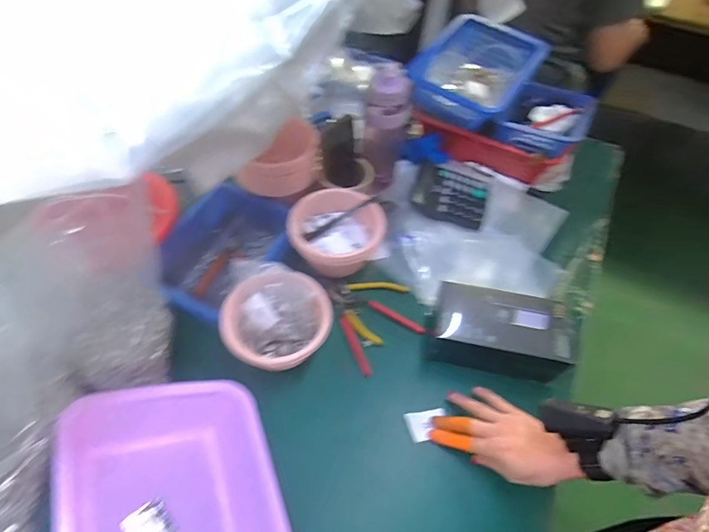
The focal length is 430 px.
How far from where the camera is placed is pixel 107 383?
0.571m

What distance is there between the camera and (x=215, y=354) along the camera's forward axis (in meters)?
0.650

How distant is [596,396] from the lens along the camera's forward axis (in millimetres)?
1929

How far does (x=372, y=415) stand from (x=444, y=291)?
216mm

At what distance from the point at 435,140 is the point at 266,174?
1.308ft

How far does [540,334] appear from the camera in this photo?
0.628 meters

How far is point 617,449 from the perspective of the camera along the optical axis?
1.522ft

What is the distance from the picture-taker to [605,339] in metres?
1.902

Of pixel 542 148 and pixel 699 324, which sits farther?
pixel 699 324

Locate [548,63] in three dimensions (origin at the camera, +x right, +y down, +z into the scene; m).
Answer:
(0.540, -0.569, 1.261)

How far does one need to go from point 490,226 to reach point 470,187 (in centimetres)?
9.1

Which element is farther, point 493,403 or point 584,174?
point 584,174

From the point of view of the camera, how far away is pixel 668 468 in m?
0.440

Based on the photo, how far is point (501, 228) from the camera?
863 millimetres

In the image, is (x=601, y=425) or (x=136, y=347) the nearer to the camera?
(x=601, y=425)

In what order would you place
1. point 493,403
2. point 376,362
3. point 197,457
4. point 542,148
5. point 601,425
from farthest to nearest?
point 542,148
point 376,362
point 493,403
point 197,457
point 601,425

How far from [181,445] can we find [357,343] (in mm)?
295

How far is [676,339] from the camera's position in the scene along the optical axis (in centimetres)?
185.6

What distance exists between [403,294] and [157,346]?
404 mm

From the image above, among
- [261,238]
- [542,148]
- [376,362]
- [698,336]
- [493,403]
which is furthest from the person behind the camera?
[698,336]

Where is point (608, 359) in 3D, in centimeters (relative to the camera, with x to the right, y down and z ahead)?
(106.8, 39.6, 192.1)

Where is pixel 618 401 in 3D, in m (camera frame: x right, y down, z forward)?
(1.102, 0.570, 1.913)

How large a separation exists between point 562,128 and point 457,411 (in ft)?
2.253
